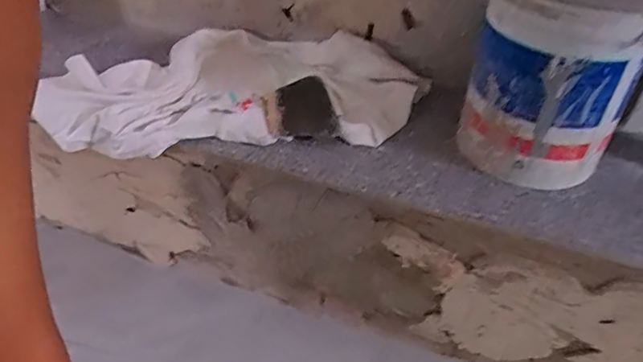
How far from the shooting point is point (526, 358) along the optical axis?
647 mm

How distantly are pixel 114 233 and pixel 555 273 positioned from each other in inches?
26.07

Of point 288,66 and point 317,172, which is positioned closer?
point 317,172

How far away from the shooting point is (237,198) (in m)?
0.675

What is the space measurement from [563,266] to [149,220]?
58.0 cm

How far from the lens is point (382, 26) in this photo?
0.747 meters

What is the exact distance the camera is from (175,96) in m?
0.706

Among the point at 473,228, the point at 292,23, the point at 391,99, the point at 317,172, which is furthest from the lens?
the point at 292,23

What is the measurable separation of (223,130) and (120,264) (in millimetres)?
367

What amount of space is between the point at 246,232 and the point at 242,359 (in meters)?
0.230

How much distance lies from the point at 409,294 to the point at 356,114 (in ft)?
0.833

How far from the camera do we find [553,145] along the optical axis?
0.527 metres

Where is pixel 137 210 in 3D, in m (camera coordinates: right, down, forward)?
(-0.282, 0.045, 0.776)

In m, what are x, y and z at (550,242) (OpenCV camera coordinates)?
(0.236, 0.063, 0.520)

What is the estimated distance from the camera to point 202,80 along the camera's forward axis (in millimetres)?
736

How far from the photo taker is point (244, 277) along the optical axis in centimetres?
79.1

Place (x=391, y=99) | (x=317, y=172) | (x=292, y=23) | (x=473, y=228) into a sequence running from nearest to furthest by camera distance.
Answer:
(x=473, y=228), (x=317, y=172), (x=391, y=99), (x=292, y=23)

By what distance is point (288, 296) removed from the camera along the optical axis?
2.565ft

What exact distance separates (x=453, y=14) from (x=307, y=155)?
9.89 inches

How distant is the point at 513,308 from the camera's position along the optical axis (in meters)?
0.609

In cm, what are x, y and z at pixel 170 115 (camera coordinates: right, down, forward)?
(-19.9, -8.6, 66.7)

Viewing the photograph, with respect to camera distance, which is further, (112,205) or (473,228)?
(112,205)

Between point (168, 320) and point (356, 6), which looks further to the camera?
point (168, 320)
